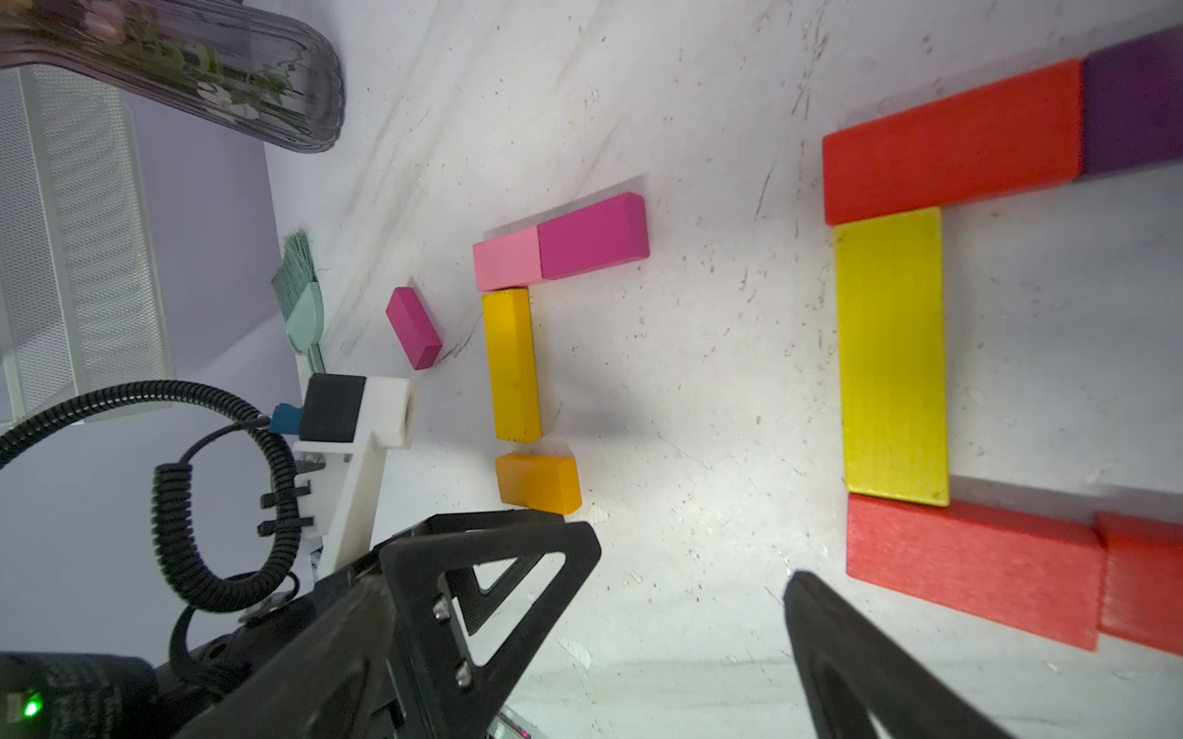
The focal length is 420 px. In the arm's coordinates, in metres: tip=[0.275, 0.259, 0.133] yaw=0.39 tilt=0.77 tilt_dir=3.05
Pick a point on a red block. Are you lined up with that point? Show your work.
Red block: pixel (1012, 568)
Going straight down, the gripper lands at: (760, 456)
Offset right in the image ≈ 0.079 m
Offset up in the image ≈ -0.011 m
Image right, in the arm's axes = (cos(yaw), sin(yaw)) = (cos(0.39), sin(0.39)) = (0.925, 0.380)
Image up, in the arm's axes = (-sin(yaw), cos(yaw)) = (-0.380, 0.925)
Move = offset right * image right + offset up * image up = 0.079 * (0.925, 0.380) + (-0.011) * (-0.380, 0.925) = (0.077, 0.020) m
Goal = tip + move = (0.275, 0.259) + (0.077, 0.020) = (0.352, 0.279) m
Distance to move = sqrt(0.077^2 + 0.020^2) = 0.080 m
Lined up (within 0.02 m)? 0.080 >= 0.02, so no
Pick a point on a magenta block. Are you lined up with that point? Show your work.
Magenta block: pixel (597, 237)
Going straight down, the gripper lands at: (760, 456)
Offset right in the image ≈ -0.076 m
Offset up in the image ≈ 0.093 m
Image right, in the arm's axes = (cos(yaw), sin(yaw)) = (cos(0.39), sin(0.39)) = (0.925, 0.380)
Image up, in the arm's axes = (-sin(yaw), cos(yaw)) = (-0.380, 0.925)
Move = offset right * image right + offset up * image up = -0.076 * (0.925, 0.380) + 0.093 * (-0.380, 0.925) = (-0.106, 0.057) m
Goal = tip + move = (0.275, 0.259) + (-0.106, 0.057) = (0.169, 0.316) m
Distance to move = sqrt((-0.106)^2 + 0.057^2) = 0.120 m
Lined up (within 0.02 m)? 0.120 >= 0.02, so no
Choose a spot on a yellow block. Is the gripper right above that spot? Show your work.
Yellow block: pixel (885, 250)
Going straight down, the gripper lands at: (760, 456)
Offset right in the image ≈ 0.040 m
Offset up in the image ≈ 0.080 m
Image right, in the arm's axes = (cos(yaw), sin(yaw)) = (cos(0.39), sin(0.39)) = (0.925, 0.380)
Image up, in the arm's axes = (-sin(yaw), cos(yaw)) = (-0.380, 0.925)
Move = offset right * image right + offset up * image up = 0.040 * (0.925, 0.380) + 0.080 * (-0.380, 0.925) = (0.007, 0.089) m
Goal = tip + move = (0.275, 0.259) + (0.007, 0.089) = (0.282, 0.348) m
Distance to move = sqrt(0.007^2 + 0.089^2) = 0.089 m
Lined up (within 0.02 m)? 0.089 >= 0.02, so no
